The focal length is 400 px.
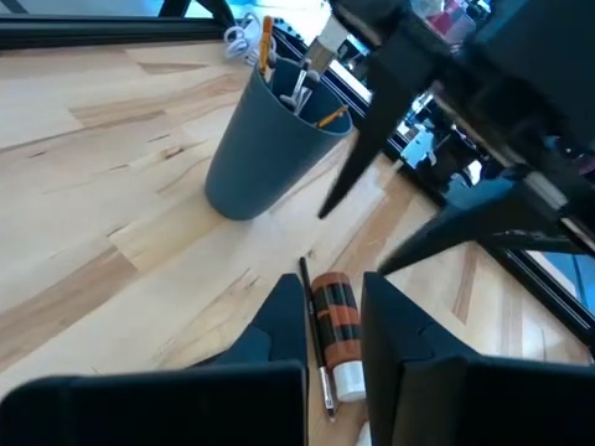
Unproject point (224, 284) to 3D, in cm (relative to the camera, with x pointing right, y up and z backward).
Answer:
(-5.6, -4.7, -30.7)

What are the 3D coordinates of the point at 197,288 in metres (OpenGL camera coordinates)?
(-0.073, -0.047, -0.290)

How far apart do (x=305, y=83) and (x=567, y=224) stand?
0.197 m

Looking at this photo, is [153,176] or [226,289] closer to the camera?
[226,289]

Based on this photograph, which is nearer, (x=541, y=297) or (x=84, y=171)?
(x=84, y=171)

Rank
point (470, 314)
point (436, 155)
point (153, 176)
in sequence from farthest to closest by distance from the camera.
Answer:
point (436, 155)
point (470, 314)
point (153, 176)

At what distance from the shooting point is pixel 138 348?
0.784 ft

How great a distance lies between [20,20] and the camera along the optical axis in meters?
0.338

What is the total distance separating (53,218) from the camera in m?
0.259

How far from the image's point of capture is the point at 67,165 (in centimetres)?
29.1

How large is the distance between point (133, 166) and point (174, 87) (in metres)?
0.146

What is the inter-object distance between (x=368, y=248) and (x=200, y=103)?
0.246 meters

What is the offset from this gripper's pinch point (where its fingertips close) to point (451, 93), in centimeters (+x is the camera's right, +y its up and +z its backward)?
(6.0, 7.7, -6.8)

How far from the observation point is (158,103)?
0.399 m

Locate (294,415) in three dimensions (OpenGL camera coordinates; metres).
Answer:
(0.000, -0.017, -0.036)

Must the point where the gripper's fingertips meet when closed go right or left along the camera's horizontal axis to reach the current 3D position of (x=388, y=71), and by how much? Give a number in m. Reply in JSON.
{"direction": "right", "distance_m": 0.030}

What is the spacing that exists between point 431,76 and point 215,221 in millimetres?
221

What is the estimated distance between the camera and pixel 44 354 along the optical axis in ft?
0.685

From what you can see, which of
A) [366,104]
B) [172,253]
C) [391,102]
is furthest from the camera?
[366,104]

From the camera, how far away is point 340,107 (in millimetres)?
300

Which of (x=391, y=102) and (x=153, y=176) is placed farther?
(x=153, y=176)

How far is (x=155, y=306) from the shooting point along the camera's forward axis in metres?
0.263

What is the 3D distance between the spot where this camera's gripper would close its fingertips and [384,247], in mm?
373

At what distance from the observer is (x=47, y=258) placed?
24.1 centimetres

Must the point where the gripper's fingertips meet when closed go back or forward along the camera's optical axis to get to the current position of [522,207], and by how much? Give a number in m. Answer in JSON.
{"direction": "forward", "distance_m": 0.058}

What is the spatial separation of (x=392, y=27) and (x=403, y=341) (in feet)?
0.477

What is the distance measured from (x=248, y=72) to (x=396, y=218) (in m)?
0.284
